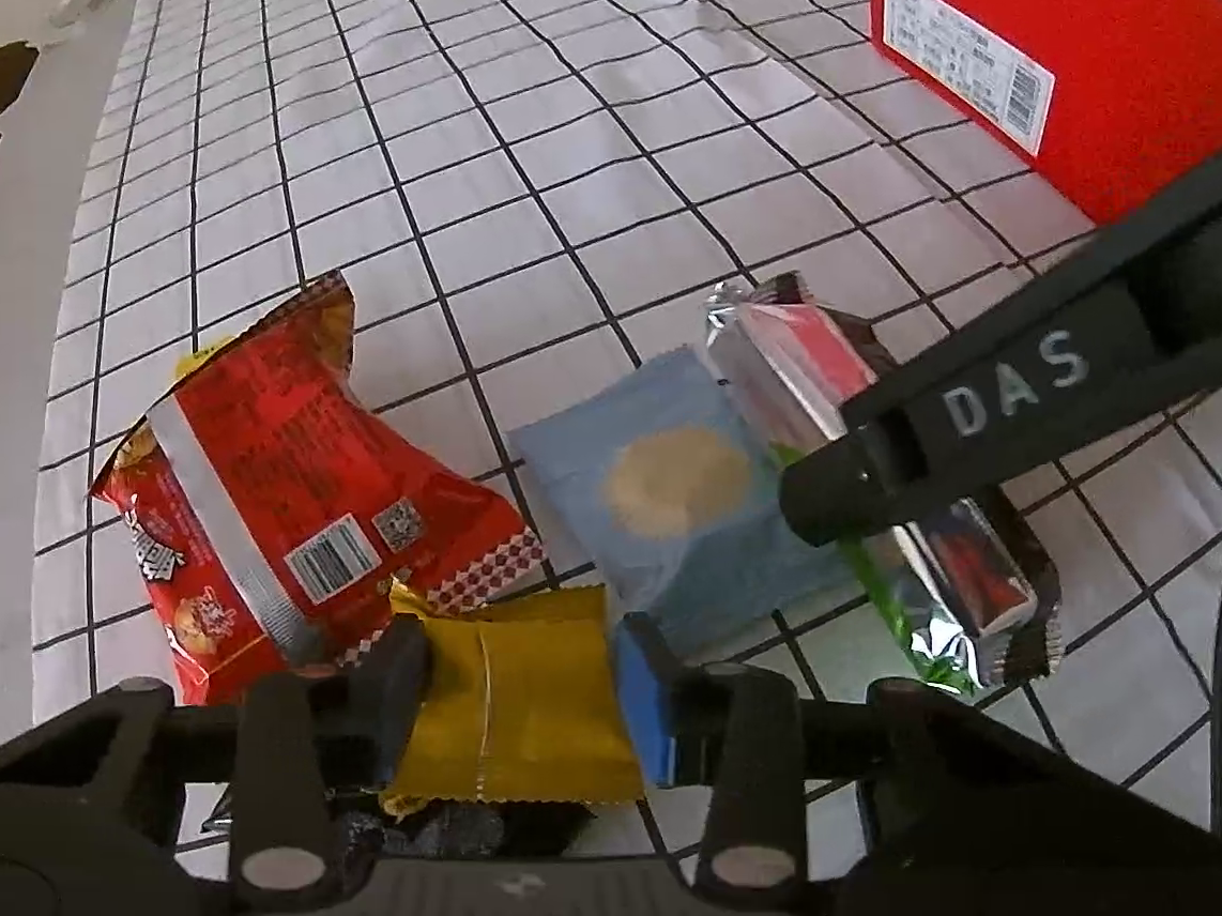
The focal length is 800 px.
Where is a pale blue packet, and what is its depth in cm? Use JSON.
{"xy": [739, 566], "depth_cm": 17.6}
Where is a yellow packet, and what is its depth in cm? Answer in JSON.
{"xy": [519, 716], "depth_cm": 13.9}
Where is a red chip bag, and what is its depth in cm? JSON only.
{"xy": [275, 513], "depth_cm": 18.6}
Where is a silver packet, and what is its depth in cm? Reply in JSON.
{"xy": [959, 599], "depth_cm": 14.0}
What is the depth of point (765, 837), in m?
0.063
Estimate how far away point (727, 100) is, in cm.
30.5
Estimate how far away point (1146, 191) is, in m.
0.197
